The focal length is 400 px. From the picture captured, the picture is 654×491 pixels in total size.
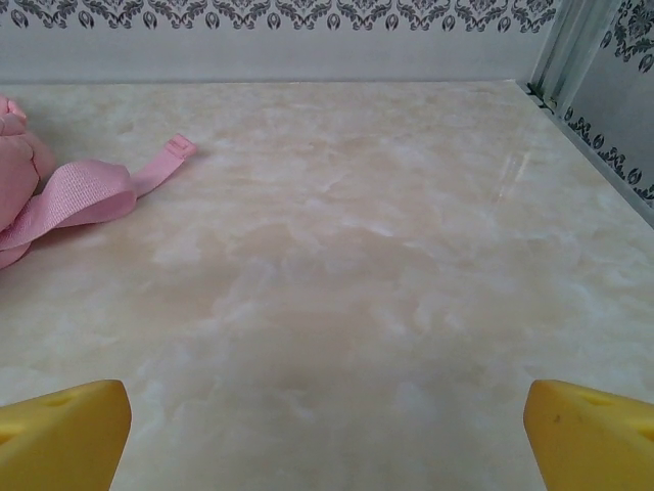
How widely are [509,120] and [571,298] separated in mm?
206

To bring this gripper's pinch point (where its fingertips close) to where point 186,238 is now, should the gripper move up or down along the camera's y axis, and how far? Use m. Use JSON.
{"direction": "up", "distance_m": 0.042}

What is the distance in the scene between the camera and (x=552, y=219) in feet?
0.884

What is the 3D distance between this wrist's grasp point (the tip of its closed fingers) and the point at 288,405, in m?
0.090

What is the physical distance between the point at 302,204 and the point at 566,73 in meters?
0.363

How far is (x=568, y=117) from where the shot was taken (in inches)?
17.74

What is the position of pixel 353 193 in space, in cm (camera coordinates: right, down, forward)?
(1.8, -3.9, 28.0)

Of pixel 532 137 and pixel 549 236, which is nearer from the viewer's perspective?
pixel 549 236

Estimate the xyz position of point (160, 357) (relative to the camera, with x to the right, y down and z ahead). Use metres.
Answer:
(-0.078, 0.051, 0.188)

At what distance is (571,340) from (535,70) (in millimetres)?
373

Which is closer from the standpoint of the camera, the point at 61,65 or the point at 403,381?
the point at 403,381

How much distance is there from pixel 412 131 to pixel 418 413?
0.244m

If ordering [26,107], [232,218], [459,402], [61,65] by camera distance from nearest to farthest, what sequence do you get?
1. [459,402]
2. [232,218]
3. [26,107]
4. [61,65]

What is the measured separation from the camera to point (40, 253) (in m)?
0.230

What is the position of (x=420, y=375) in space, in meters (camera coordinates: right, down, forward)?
(0.044, 0.059, 0.187)

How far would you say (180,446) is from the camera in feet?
0.529

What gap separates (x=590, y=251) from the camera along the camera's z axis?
0.819ft

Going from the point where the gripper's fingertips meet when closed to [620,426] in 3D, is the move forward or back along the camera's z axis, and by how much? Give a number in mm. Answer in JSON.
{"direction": "back", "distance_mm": 24}

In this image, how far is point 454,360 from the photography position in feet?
0.633

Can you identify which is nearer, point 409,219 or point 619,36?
point 409,219

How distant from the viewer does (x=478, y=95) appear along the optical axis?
0.397 meters

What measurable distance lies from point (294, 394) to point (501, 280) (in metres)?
0.133

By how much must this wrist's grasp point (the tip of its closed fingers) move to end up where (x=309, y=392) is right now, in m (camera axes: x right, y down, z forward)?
(-0.009, 0.028, 0.086)

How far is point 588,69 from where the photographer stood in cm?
42.3

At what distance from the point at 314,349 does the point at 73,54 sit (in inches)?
16.06

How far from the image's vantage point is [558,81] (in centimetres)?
44.3

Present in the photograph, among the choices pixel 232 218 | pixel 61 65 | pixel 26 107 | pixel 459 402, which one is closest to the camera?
pixel 459 402
